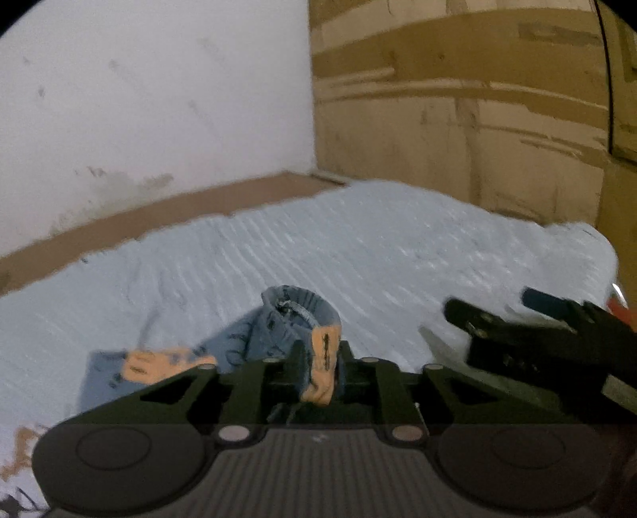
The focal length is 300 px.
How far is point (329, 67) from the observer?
3.647ft

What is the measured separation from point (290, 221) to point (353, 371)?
451 mm

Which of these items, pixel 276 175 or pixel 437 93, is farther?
pixel 276 175

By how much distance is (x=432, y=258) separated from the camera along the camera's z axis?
39.2cm

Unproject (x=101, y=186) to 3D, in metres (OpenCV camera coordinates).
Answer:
(-0.999, -0.404, 1.020)

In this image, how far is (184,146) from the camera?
1152mm

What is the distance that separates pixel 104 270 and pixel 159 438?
515mm

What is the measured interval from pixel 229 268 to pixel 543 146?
27.94 inches

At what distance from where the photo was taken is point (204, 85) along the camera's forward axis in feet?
3.49

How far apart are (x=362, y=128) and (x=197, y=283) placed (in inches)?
38.77

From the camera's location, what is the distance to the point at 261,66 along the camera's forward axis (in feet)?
3.74

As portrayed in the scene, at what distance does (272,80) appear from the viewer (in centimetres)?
119.6

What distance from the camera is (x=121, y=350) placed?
0.831 ft

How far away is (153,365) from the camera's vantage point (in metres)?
0.20

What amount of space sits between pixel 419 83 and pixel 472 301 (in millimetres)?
794

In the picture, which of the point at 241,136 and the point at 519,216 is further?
the point at 241,136

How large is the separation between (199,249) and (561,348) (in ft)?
1.54

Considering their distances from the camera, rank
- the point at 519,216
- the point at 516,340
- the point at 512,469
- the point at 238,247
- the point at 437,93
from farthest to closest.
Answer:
the point at 437,93
the point at 519,216
the point at 238,247
the point at 516,340
the point at 512,469

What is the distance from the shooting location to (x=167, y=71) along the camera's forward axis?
948mm

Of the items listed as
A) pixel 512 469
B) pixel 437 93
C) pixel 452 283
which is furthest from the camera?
pixel 437 93

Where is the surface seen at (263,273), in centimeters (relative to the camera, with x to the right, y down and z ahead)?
(-7.6, -0.4, 37.7)

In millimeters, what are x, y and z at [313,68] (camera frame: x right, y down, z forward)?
(-46, -1045, 1225)

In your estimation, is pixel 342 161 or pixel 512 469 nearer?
pixel 512 469
